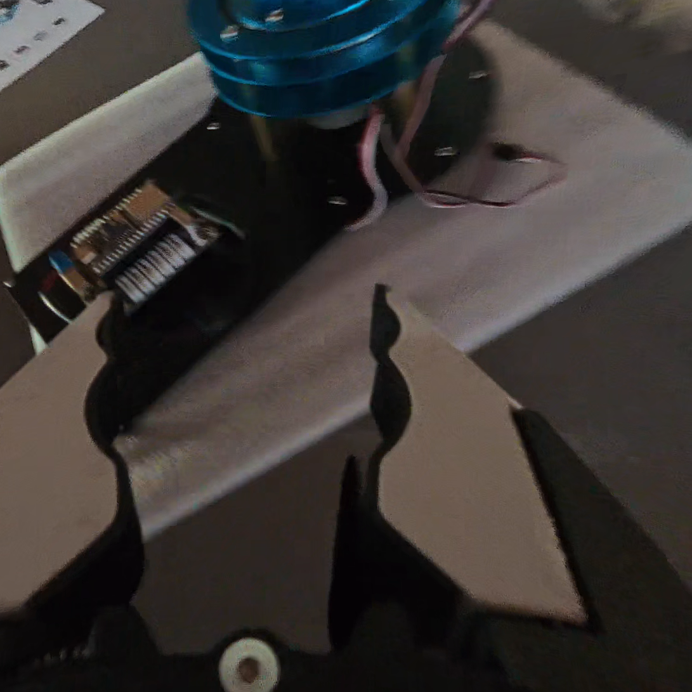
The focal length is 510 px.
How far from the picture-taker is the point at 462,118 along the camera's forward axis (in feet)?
0.888

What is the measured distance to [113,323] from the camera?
0.114 metres

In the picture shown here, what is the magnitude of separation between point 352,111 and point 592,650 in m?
0.262

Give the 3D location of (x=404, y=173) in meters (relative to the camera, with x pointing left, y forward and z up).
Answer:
(-0.025, 0.256, 0.084)

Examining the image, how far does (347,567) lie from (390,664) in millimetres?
144

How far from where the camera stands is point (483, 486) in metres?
0.081

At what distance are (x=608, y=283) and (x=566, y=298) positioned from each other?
0.69 inches

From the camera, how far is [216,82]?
232mm

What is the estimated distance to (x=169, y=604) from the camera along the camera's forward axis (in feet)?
0.617

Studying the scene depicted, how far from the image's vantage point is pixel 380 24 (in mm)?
200

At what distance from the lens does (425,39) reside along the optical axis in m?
0.221

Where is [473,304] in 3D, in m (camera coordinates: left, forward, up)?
(-0.051, 0.232, 0.018)

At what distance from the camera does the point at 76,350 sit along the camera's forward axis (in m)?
0.097

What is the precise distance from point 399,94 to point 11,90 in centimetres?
32.7

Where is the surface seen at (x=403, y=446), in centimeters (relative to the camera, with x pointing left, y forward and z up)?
(-0.8, 8.6, -1.6)

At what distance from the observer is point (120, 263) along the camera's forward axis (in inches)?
8.87
